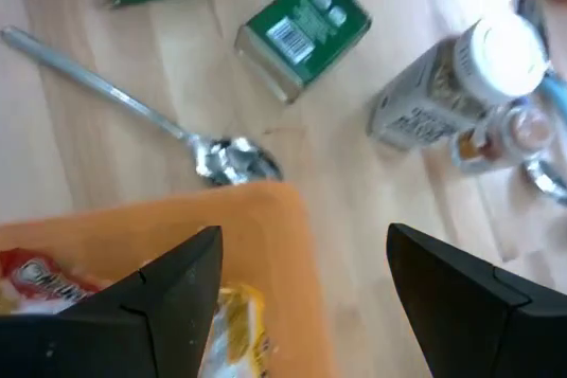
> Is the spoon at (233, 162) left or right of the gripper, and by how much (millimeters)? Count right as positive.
-41
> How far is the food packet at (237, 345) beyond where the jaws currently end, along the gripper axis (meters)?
0.051
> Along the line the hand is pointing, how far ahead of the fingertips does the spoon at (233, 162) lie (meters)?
0.115
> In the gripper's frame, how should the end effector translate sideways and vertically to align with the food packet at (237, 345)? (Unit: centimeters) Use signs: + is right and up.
[-3.4, -9.3]
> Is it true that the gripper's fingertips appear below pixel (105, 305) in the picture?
no
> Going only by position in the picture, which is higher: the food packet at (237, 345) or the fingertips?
the fingertips
